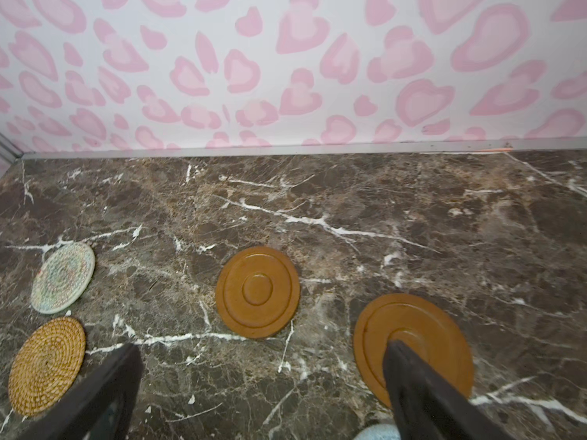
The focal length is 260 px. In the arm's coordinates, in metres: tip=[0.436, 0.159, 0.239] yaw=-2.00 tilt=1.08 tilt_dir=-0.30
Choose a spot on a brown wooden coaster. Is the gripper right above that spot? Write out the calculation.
Brown wooden coaster: at (411, 328)
Going straight down, the gripper lands at: (304, 382)
Gap right in the image: about 0.117 m
Gap up in the image: about 0.044 m
Image right, in the arm's axes = (cos(yaw), sin(yaw)) = (cos(-2.00), sin(-2.00)) = (-0.416, -0.909)
Image up, in the arm's axes = (-sin(yaw), cos(yaw)) = (0.909, -0.416)
Move = gap right * image right + gap up * image up = 0.117 * (-0.416, -0.909) + 0.044 * (0.909, -0.416) = (-0.009, -0.125) m
Goal = tip + move = (0.436, 0.159) + (-0.009, -0.125) = (0.427, 0.034) m
Distance to move = sqrt((-0.009)^2 + (-0.125)^2) = 0.125 m
Lined up (within 0.02 m)? 0.125 >= 0.02, so no
